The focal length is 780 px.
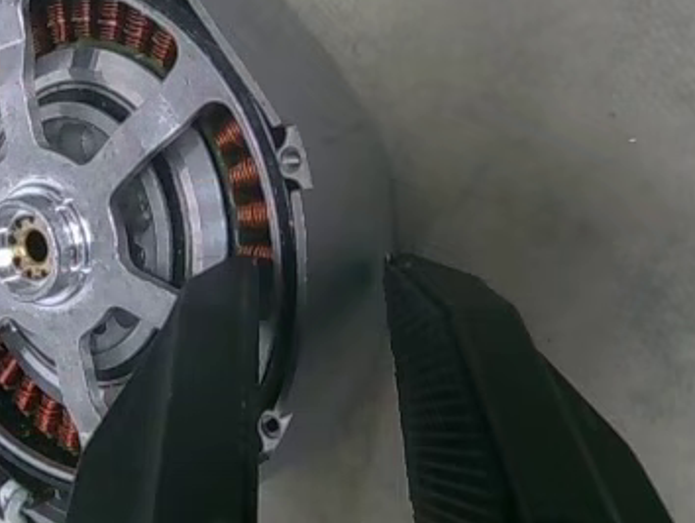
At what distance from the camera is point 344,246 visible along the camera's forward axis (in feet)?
0.332

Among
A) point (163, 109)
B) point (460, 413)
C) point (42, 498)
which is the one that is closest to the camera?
point (460, 413)

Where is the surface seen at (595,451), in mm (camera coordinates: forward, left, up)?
(71, -21, -16)

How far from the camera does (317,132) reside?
3.87 inches

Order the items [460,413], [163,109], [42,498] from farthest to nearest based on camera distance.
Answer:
[42,498] → [163,109] → [460,413]

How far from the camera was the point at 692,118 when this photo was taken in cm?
9.9

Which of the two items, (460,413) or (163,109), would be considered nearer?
(460,413)

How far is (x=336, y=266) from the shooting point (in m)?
0.100

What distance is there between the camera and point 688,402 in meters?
0.104

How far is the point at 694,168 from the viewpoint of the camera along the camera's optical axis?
0.326ft

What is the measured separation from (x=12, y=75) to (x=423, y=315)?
0.069 m

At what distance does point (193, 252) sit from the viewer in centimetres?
10.4

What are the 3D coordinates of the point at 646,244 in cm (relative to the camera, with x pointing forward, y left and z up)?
(10.3, -3.7, 0.2)

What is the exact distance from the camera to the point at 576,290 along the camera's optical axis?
10.7cm

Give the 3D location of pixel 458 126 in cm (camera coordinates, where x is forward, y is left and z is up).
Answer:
(11.0, -1.5, 1.9)

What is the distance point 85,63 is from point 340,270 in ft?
0.155

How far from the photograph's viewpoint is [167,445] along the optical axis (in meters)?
0.065

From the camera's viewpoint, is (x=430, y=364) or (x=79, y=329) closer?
(x=430, y=364)

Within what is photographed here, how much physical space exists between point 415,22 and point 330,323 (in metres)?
0.044

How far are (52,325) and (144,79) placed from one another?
0.129 feet

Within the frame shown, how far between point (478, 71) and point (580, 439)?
0.055 meters

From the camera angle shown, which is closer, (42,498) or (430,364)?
(430,364)
